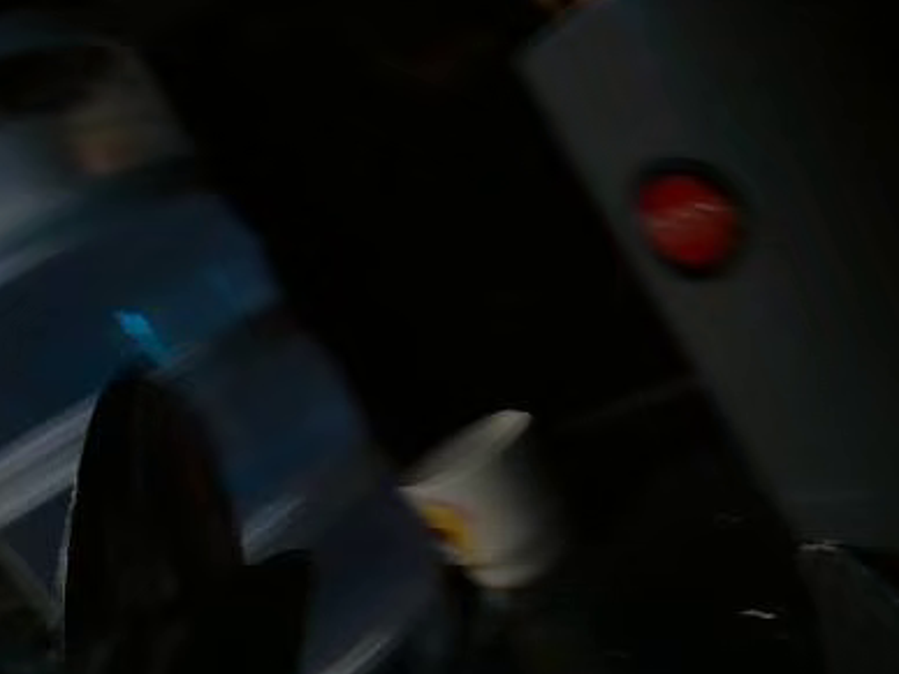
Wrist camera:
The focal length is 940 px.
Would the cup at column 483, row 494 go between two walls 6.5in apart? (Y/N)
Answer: Y
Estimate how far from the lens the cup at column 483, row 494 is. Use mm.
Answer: 531
